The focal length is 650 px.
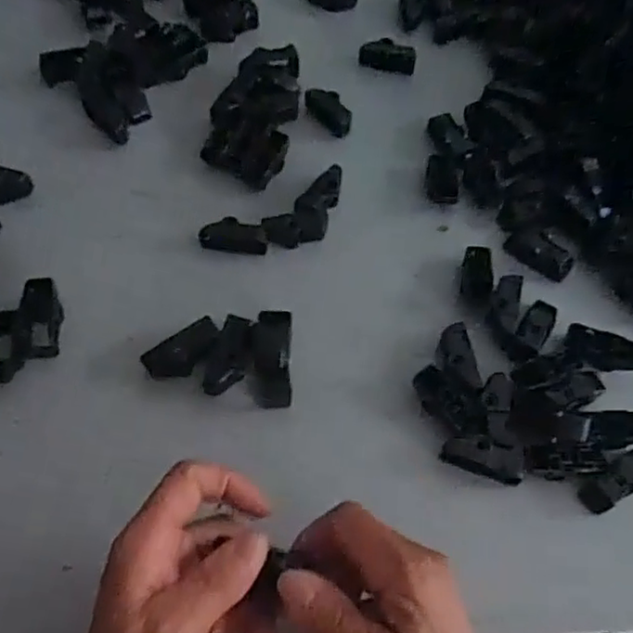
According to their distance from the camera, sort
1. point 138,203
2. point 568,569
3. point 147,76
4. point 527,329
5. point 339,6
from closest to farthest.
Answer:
point 568,569, point 527,329, point 138,203, point 147,76, point 339,6

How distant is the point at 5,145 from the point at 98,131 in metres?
0.072

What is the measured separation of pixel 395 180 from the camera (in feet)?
1.576

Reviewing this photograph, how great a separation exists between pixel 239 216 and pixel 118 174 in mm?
105

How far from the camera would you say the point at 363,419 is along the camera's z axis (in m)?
0.388

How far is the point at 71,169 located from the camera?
0.481 metres

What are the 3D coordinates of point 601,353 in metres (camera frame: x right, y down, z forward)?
(0.177, 0.023, 0.403)

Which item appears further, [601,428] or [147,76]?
[147,76]

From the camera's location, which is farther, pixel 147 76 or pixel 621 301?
pixel 147 76

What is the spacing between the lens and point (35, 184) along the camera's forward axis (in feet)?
1.553

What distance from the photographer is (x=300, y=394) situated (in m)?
0.399

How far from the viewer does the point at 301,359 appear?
41.3 centimetres

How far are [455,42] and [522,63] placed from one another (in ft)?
0.215

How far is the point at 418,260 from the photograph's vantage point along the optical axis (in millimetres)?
450

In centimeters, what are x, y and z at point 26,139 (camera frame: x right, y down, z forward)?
(-22.2, -13.5, 49.7)

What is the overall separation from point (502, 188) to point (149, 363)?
0.275m

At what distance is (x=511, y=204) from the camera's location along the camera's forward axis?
46.2cm

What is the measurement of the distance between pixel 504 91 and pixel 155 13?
0.302 meters

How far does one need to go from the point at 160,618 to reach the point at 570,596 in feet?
0.725

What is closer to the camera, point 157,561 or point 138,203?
point 157,561

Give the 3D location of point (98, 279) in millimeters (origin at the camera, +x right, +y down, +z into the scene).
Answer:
(-146, -25, 434)

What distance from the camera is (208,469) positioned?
11.83 inches

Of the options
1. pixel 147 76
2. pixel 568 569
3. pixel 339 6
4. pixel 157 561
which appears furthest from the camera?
pixel 339 6
